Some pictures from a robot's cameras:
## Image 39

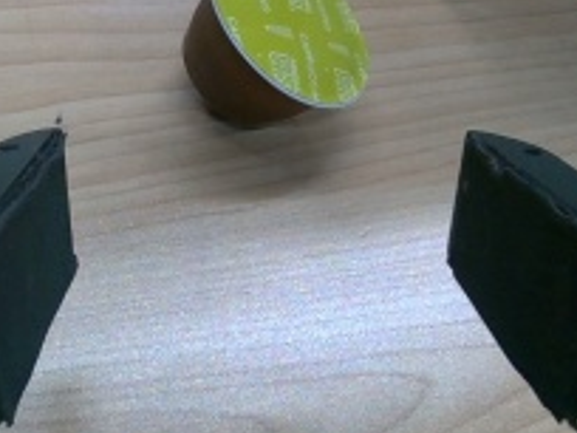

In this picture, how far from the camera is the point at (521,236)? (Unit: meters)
0.092 meters
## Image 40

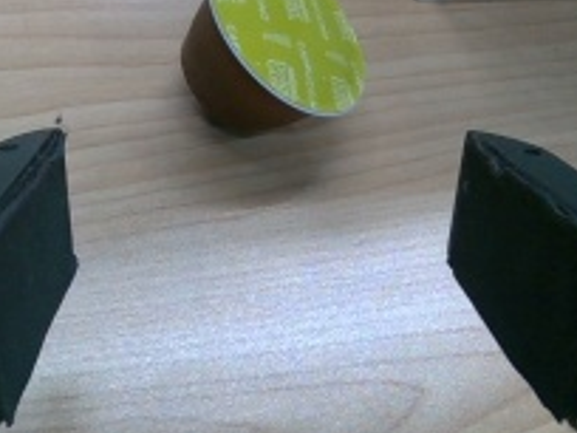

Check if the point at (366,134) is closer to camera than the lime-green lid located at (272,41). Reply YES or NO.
NO
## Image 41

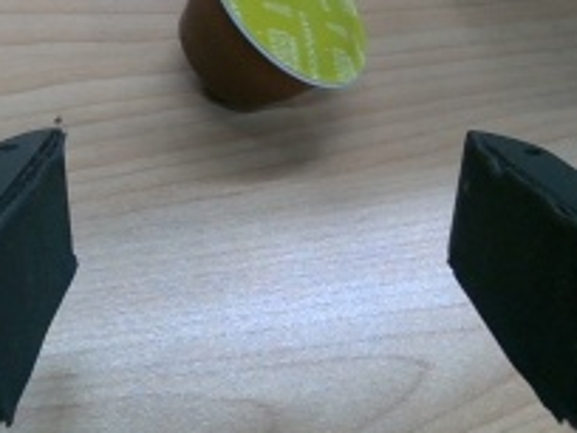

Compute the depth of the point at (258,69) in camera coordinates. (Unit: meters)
0.147 meters
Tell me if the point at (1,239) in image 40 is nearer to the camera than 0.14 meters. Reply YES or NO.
YES
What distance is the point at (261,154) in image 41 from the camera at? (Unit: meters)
0.172 meters
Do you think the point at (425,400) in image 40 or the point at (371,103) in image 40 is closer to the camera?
The point at (425,400) in image 40
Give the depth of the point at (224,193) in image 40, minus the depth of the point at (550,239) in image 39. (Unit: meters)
0.083 meters
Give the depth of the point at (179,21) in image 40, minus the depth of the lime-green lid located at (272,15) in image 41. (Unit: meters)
0.052 meters
